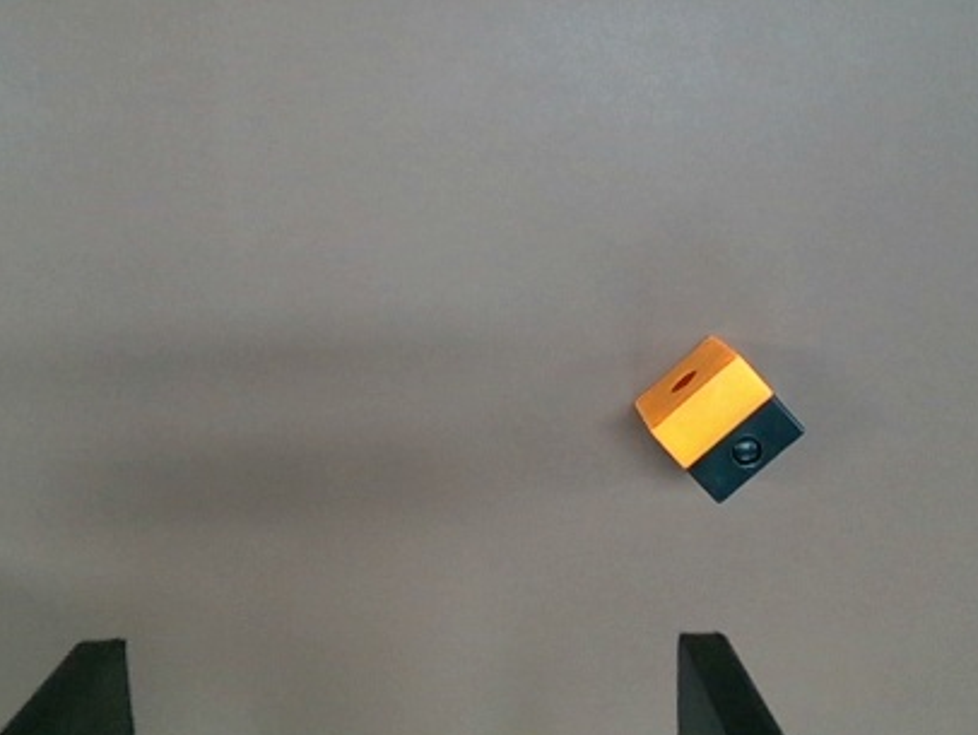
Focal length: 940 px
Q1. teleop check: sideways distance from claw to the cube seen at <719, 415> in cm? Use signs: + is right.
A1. +16.9

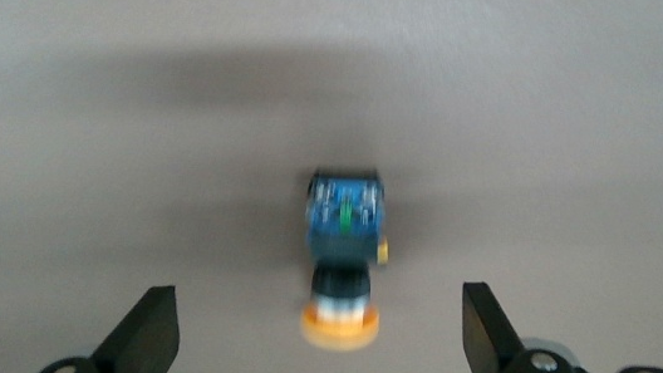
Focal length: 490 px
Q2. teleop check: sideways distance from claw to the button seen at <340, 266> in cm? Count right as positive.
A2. +0.6

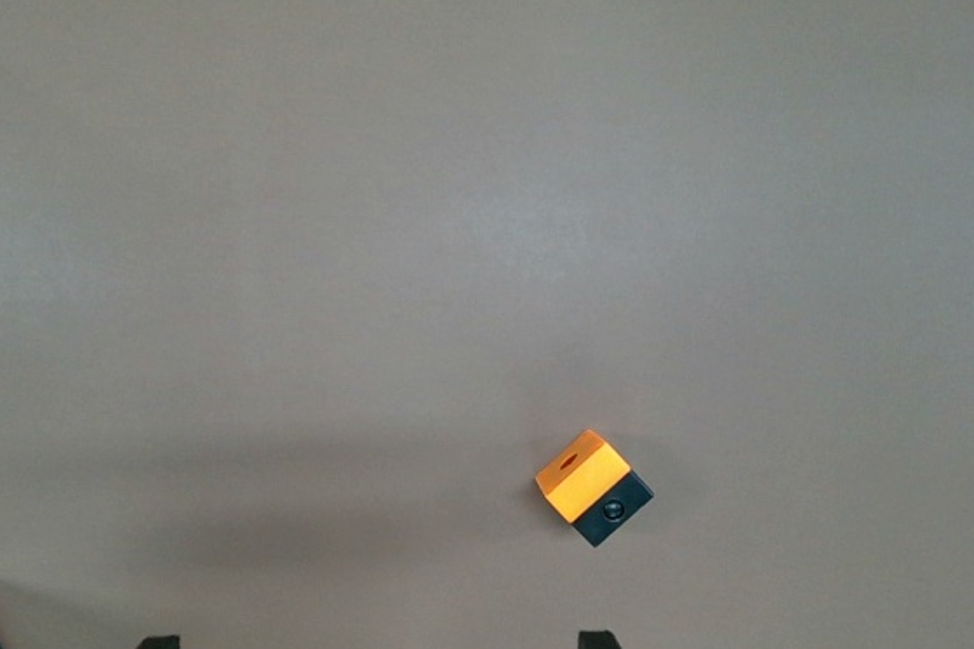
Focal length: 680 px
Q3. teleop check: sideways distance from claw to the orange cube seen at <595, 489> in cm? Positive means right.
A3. +16.2

